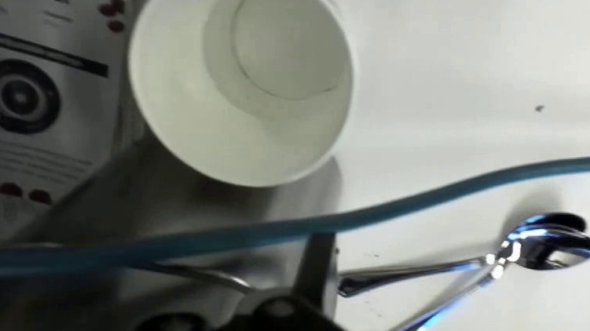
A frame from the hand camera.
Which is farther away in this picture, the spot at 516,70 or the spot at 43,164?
the spot at 43,164
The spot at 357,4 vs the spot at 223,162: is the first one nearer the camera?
no
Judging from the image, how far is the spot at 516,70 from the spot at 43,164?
28.5 cm
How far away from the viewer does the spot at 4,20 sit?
33.9 cm
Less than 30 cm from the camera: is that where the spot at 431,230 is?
no
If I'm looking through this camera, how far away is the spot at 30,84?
35.3 cm
